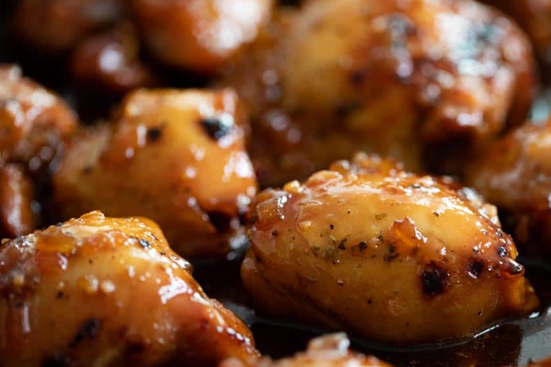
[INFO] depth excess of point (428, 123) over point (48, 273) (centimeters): 10.2
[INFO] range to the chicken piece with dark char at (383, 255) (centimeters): 44.2
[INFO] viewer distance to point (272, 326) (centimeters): 46.9
